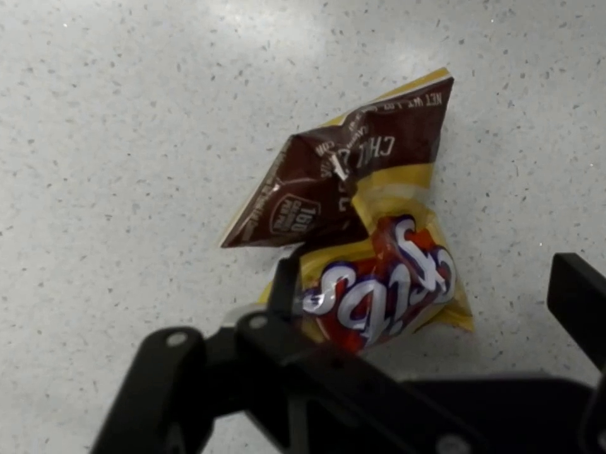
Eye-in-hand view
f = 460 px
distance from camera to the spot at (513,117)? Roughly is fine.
223 millimetres

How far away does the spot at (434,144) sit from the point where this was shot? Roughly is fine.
189 millimetres

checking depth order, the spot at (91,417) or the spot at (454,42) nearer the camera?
the spot at (454,42)

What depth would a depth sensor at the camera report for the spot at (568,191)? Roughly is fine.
224 millimetres

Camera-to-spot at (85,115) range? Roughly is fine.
242 millimetres

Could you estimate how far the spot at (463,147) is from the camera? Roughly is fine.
227 millimetres

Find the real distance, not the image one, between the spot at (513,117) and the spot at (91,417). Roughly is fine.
272 millimetres

